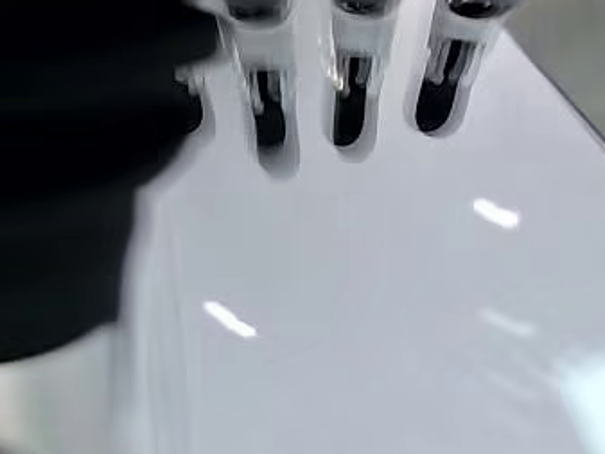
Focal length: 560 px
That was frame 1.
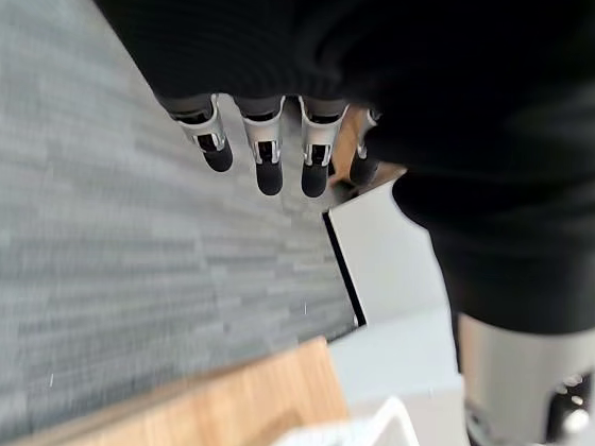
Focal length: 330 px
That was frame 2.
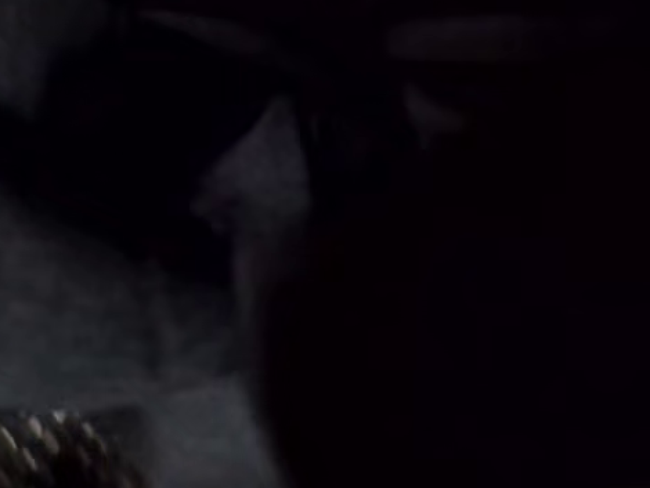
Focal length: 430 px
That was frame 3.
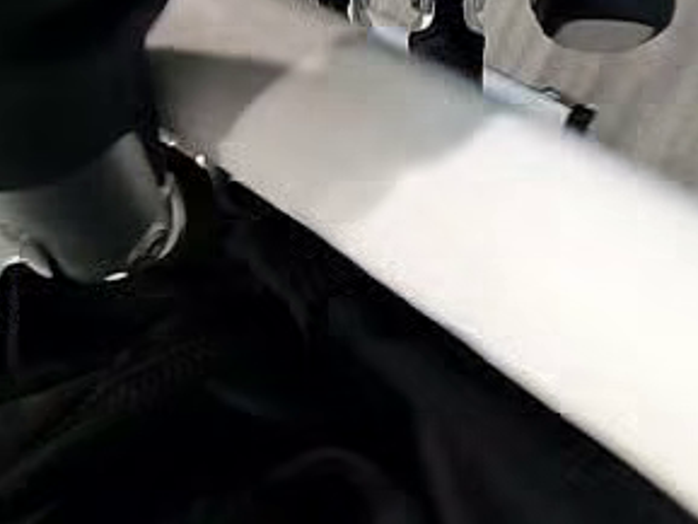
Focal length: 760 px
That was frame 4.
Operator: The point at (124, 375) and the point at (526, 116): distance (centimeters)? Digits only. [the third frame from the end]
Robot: 77.1
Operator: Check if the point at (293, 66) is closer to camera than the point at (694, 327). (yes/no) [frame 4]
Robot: No.
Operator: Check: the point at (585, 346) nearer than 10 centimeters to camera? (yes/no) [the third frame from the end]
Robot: Yes.
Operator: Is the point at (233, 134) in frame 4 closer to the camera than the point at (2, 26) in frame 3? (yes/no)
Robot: No.
